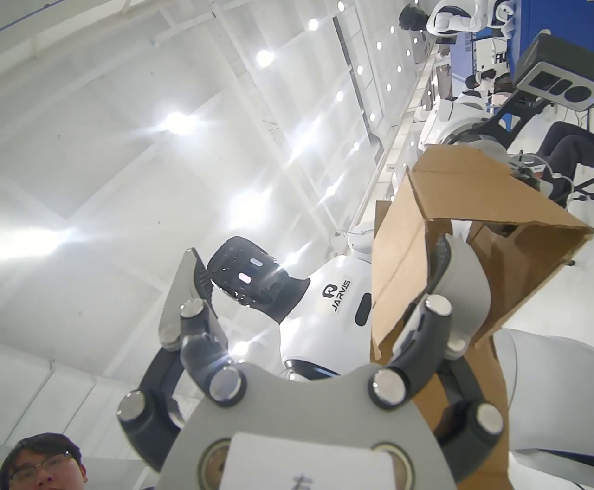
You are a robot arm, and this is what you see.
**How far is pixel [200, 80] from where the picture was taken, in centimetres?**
292.9 centimetres

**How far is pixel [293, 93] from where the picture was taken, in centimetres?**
401.9 centimetres

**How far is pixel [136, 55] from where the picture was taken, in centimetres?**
242.5 centimetres

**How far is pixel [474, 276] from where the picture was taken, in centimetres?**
8.5 centimetres

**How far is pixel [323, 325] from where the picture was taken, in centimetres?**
44.2 centimetres

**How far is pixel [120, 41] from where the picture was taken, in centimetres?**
230.0 centimetres

